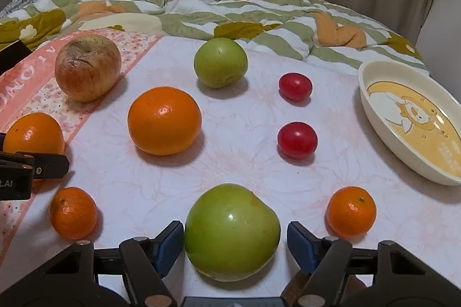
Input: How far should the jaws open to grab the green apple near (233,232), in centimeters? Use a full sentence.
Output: To grasp the green apple near (233,232), the gripper must open about 4.8 centimeters.
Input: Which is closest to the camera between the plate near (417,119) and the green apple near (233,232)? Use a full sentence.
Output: Of the plate near (417,119) and the green apple near (233,232), the one in front from the camera's view is the green apple.
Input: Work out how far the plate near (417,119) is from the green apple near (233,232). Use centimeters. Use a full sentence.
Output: Taking depth into account, the plate near (417,119) and the green apple near (233,232) are 28.8 centimeters apart.
